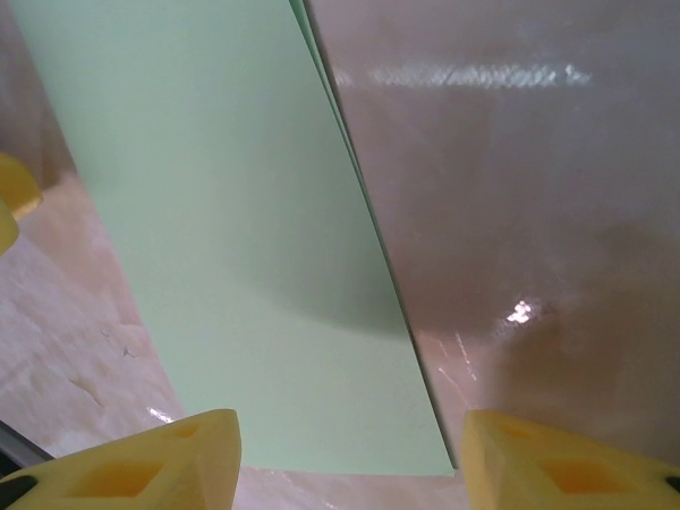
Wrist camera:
Tell me the distance between the camera and pixel (87, 393). Answer: 21.3cm
So how far away from us is pixel (207, 9) in this picture? Answer: 9.7cm
For pixel (144, 249) and pixel (462, 69), whose distance to the camera is larger? Answer: pixel (144, 249)
For this image, determine the depth of pixel (553, 145). Answer: 7.1cm
is pixel (8, 7) further away than 26cm from cam
Write 1 for yes and 0 for no. Answer: 0
